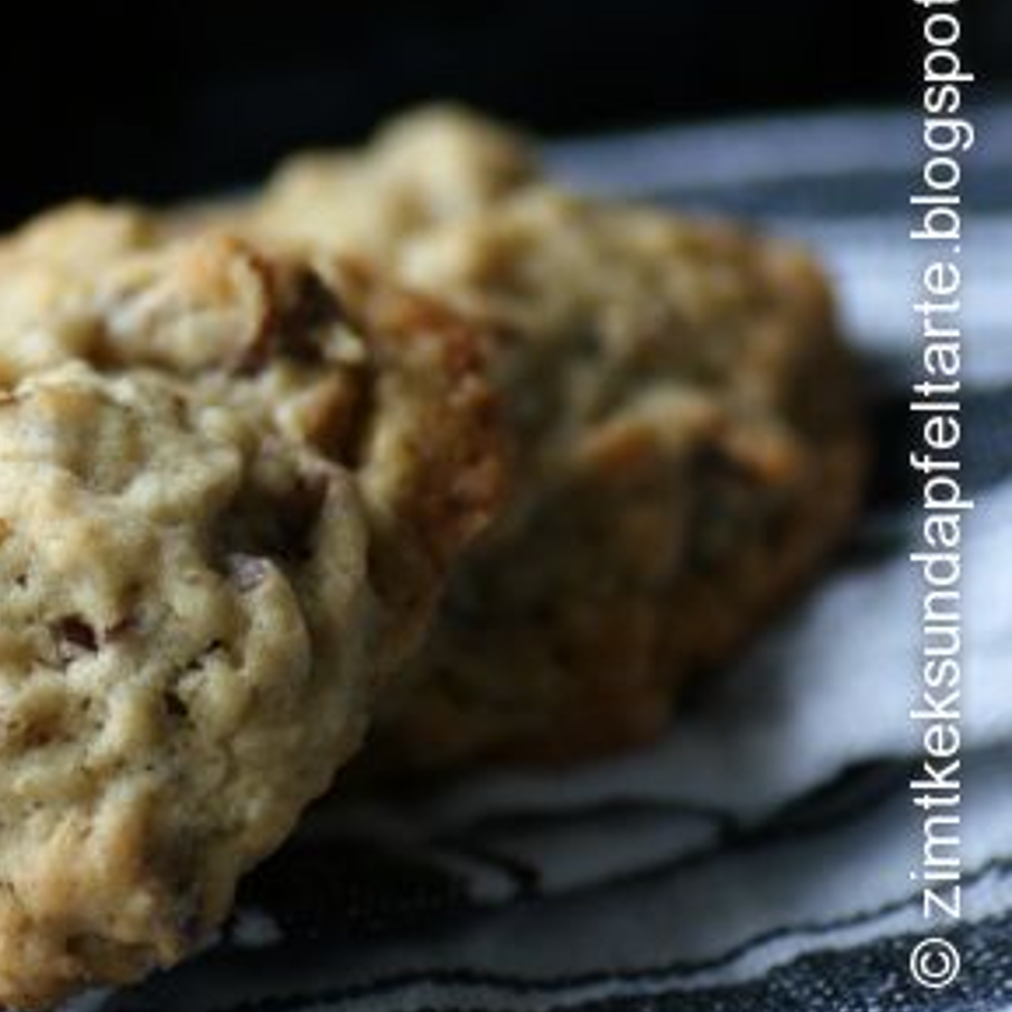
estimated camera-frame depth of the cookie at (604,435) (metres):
0.339
